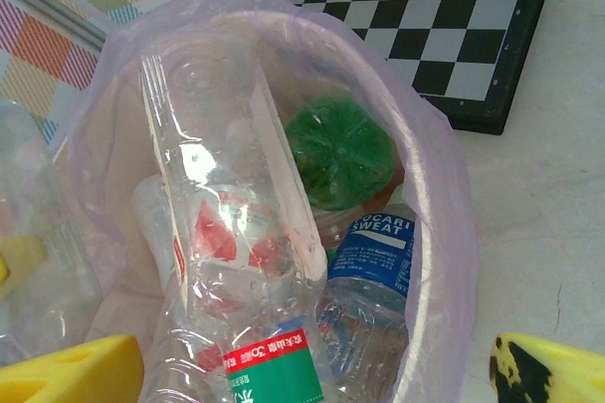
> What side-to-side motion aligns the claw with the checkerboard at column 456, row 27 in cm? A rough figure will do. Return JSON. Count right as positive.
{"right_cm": 16}
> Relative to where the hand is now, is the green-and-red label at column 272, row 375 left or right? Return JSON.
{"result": "left"}
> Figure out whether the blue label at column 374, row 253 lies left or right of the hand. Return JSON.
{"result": "right"}
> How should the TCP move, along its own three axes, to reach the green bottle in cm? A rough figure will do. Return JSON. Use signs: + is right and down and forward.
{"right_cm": 2, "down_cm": -1, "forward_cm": 12}
